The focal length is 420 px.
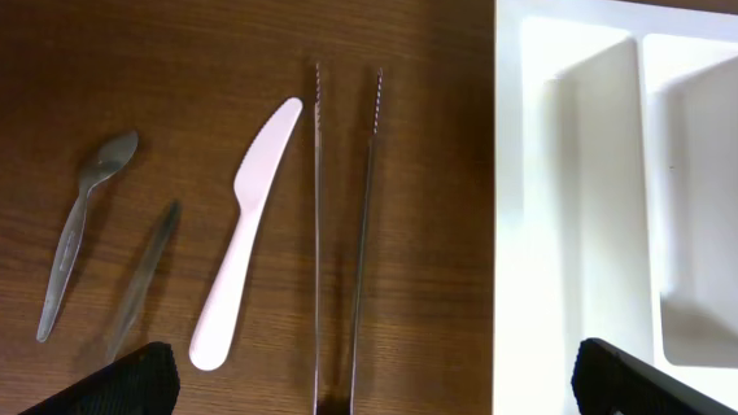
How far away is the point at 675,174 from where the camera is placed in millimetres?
291

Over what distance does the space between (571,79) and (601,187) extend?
80 mm

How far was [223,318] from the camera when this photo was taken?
0.800ft

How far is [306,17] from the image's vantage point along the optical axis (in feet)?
0.957

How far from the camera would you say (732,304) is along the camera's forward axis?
0.256 meters

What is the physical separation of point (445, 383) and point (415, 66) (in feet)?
0.682

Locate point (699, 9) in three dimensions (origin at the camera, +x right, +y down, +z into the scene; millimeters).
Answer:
(259, -155, 323)

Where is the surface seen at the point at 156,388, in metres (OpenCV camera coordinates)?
(-0.045, 0.038, 0.088)

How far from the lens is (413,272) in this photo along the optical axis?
0.864 feet

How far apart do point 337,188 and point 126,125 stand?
0.137 metres

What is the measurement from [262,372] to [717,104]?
34.0 cm

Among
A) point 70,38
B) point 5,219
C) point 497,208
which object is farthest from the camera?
point 70,38

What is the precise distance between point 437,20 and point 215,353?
0.263 meters

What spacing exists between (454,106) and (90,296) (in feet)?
0.834

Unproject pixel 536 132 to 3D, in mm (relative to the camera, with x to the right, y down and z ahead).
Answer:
(116, -52, 289)

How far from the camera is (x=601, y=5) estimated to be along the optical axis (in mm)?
256

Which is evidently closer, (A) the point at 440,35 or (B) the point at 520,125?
(B) the point at 520,125

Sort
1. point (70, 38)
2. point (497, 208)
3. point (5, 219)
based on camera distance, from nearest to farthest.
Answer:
point (497, 208) → point (5, 219) → point (70, 38)

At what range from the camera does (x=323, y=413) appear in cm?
24.3

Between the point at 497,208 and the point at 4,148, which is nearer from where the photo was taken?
the point at 497,208

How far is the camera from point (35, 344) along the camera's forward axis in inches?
9.30

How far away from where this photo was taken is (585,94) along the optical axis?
0.933 ft

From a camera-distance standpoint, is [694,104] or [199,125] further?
[694,104]
